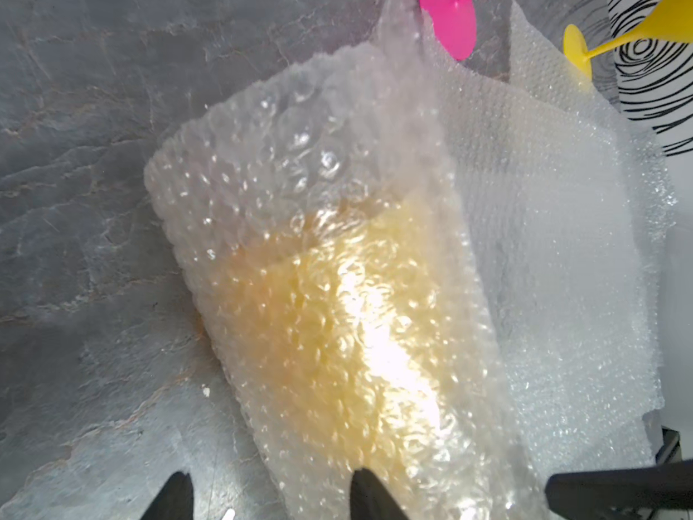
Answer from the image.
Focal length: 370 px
Input: Given the spot at (135, 323) and the spot at (250, 42), return the one farther from the camera.
Output: spot at (250, 42)
Input: I'm wondering how far the spot at (135, 323) is from the spot at (47, 493). Answer in cm. Number only.
Output: 6.0
Input: Report the depth value at the spot at (167, 89). Answer in cm. Number only.
Output: 15.0
Input: How far away from the viewer does the spot at (47, 493) sit, in cm? Number only.
Output: 10.7
Input: For this photo, is the spot at (175, 319) or the spot at (668, 395) closer to the camera?
Output: spot at (175, 319)
